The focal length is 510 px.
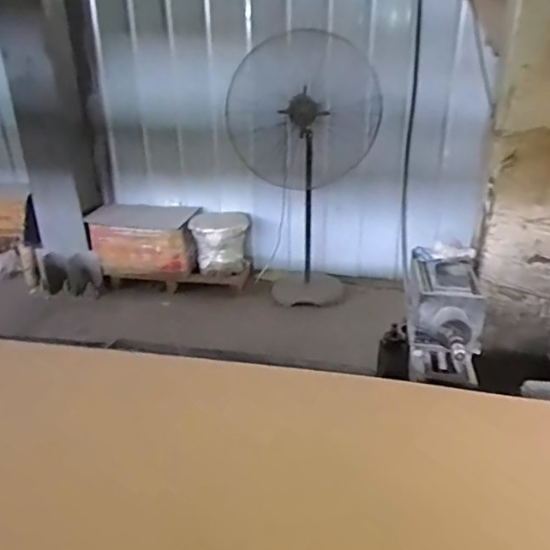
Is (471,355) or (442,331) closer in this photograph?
(442,331)

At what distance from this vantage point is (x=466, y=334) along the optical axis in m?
1.055

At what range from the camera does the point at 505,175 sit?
47.23 inches

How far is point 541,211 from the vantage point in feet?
3.985

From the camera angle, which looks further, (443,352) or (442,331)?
(443,352)

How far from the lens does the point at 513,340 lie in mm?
1347

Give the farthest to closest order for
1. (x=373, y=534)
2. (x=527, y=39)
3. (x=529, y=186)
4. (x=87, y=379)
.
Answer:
(x=529, y=186), (x=527, y=39), (x=87, y=379), (x=373, y=534)

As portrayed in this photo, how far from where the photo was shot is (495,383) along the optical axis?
4.507 feet

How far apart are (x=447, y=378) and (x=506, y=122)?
1.950 ft

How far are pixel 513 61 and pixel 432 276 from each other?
0.495 metres

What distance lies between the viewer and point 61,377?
2.690 ft

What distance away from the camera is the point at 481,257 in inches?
50.85

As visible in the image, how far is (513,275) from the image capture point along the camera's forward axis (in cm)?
130.2

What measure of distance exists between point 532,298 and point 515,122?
45.4 centimetres

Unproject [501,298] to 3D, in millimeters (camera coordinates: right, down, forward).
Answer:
(588, 61, 1320)

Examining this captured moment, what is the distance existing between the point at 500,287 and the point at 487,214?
0.200 metres

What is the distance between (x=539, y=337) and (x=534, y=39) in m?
0.739

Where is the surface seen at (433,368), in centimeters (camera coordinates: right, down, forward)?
(36.8, 21.7, 117.8)

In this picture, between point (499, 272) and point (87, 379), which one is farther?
point (499, 272)

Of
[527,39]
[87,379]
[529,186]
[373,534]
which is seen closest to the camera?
[373,534]

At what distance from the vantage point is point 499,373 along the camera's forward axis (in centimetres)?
136.9

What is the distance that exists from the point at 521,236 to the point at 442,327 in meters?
0.368

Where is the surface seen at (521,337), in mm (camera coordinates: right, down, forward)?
(653, 167, 1348)
